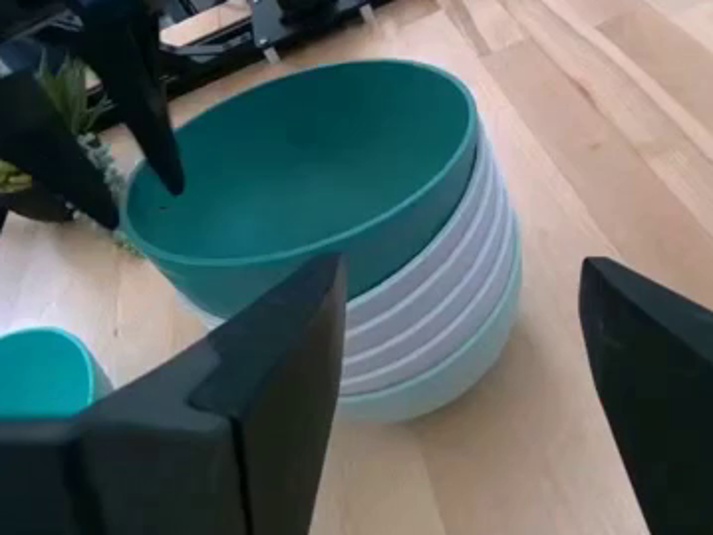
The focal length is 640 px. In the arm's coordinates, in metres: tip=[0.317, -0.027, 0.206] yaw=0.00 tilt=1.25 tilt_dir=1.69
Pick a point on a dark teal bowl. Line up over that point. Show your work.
Dark teal bowl: pixel (314, 174)
Where the gripper would land: below the image
Gap right in the image ≈ -0.097 m
Gap up in the image ≈ 0.179 m
Image right, in the arm's axes = (cos(yaw), sin(yaw)) = (cos(0.00), sin(0.00)) = (1.000, 0.000)
Image up, in the arm's axes = (-sin(yaw), cos(yaw)) = (0.000, 1.000)
Move = gap right × image right + gap up × image up = -0.097 × (1.000, 0.000) + 0.179 × (0.000, 1.000) = (-0.097, 0.179) m
Goal = tip + move = (0.317, -0.027) + (-0.097, 0.179) = (0.220, 0.152) m
Distance to move = √((-0.097)² + 0.179²) = 0.204 m
Lined up already (within 0.02 m)? 0.204 ≥ 0.02, so no
